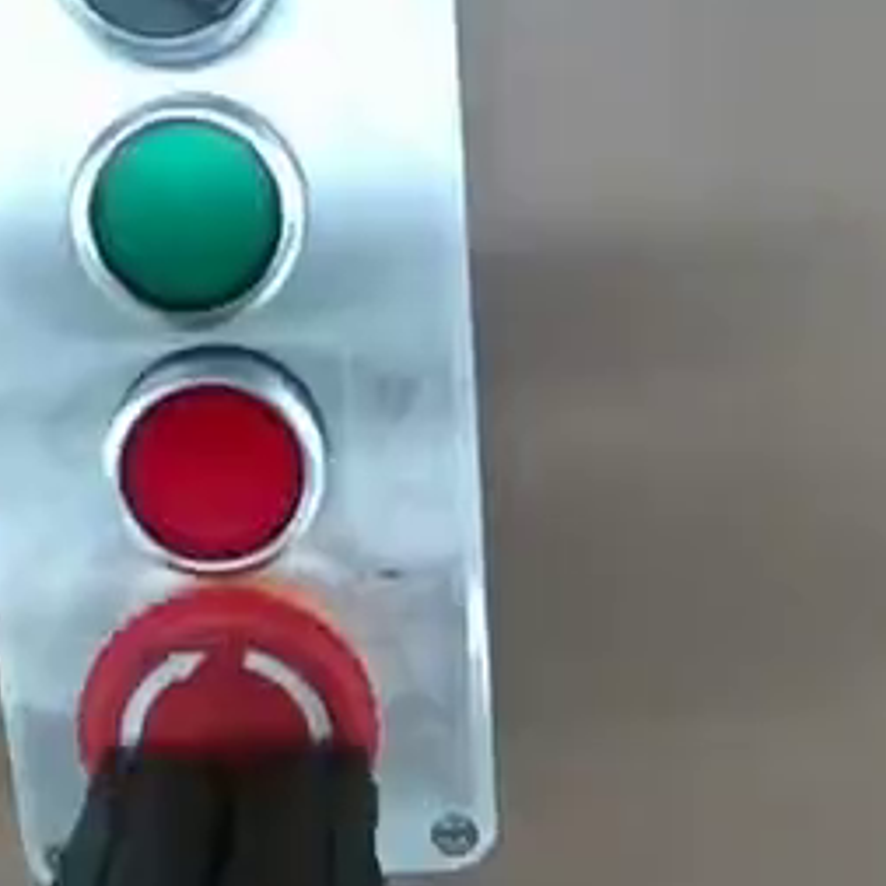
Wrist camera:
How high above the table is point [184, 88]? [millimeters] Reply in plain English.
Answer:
Measured up from the table, point [184, 88] is at 71 millimeters.
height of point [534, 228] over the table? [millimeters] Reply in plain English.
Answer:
Point [534, 228] is 0 millimeters above the table.
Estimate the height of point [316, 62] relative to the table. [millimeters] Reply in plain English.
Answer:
Point [316, 62] is 69 millimeters above the table.
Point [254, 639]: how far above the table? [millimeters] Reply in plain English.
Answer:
Measured up from the table, point [254, 639] is at 89 millimeters.
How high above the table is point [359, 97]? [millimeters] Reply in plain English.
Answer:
Point [359, 97] is 69 millimeters above the table.
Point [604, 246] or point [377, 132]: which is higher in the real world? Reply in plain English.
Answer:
Of point [604, 246] and point [377, 132], point [377, 132] is higher.
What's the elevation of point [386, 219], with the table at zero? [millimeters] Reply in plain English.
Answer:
Relative to the table, the height of point [386, 219] is 69 millimeters.
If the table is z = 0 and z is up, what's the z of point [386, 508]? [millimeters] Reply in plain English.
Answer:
Relative to the table, the height of point [386, 508] is 69 millimeters.
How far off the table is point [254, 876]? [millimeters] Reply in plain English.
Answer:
Relative to the table, the height of point [254, 876] is 139 millimeters.
